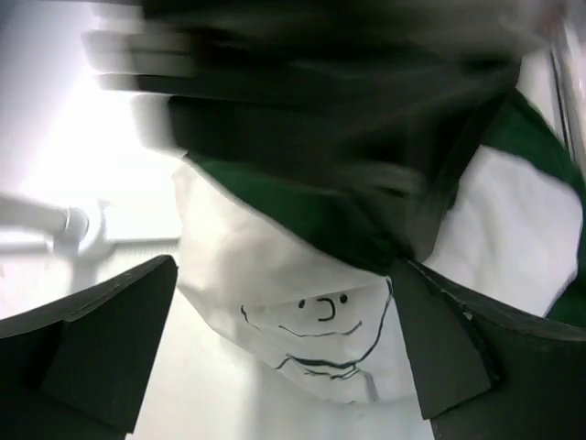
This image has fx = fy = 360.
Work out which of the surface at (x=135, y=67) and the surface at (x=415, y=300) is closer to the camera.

the surface at (x=135, y=67)

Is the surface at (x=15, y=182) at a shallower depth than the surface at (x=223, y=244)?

Nope

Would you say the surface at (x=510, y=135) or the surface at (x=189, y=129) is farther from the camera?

The farther one is the surface at (x=510, y=135).

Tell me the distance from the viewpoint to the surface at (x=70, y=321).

Roughly 8.2 centimetres.

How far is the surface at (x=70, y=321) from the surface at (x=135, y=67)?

About 5.9 centimetres.

